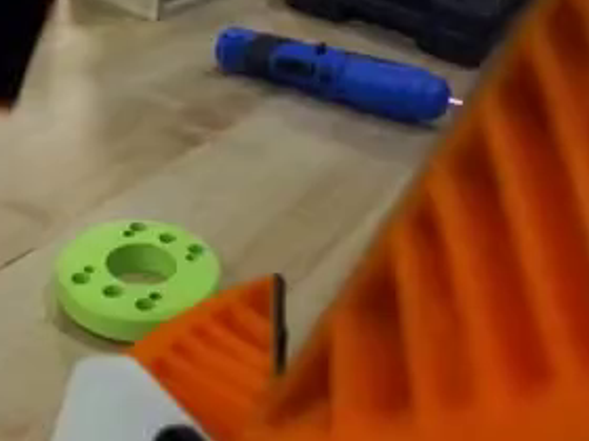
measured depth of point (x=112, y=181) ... 51.5 centimeters
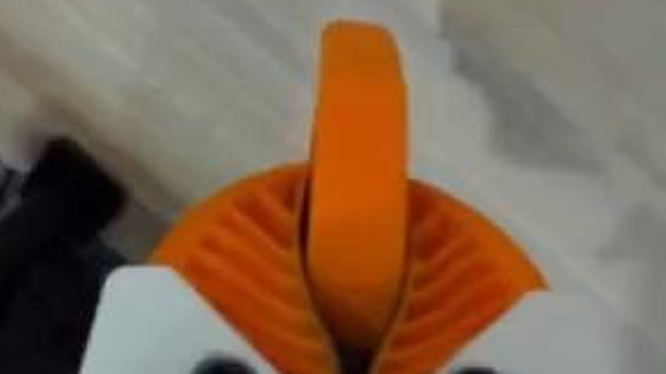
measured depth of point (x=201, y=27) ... 37.0 centimeters
